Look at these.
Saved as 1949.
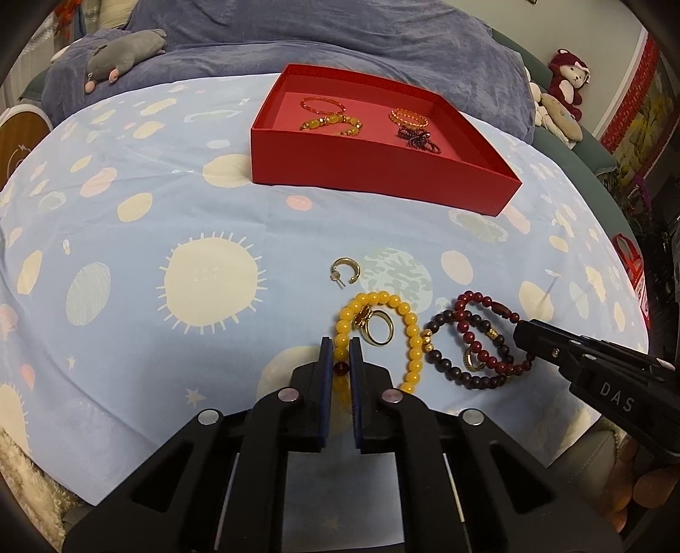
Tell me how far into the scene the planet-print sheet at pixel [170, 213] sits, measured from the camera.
16.0 centimetres

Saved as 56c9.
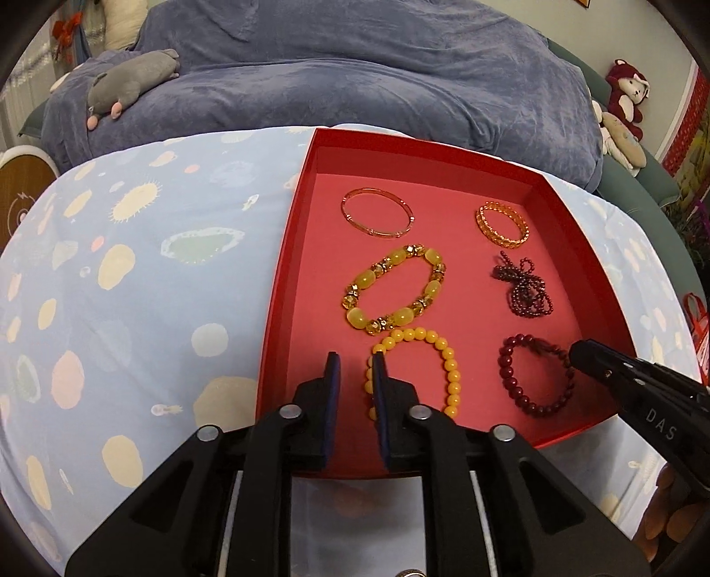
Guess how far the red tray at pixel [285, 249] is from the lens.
12.8 centimetres

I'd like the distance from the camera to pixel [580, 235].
18.0 centimetres

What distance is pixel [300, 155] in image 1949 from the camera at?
17.1 centimetres

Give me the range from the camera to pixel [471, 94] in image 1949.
80.2 centimetres

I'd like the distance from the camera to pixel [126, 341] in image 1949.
10.8 centimetres

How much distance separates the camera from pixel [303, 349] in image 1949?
13.2 centimetres

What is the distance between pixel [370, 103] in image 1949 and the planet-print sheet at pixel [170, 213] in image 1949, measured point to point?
33.0 centimetres

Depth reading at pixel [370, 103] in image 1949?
33.7 centimetres

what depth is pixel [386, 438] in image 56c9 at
6.9 centimetres

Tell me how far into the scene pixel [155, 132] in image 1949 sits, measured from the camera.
21.6 centimetres

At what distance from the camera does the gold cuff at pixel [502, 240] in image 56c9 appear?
21.5 centimetres

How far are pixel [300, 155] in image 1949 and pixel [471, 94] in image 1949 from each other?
109.4 centimetres

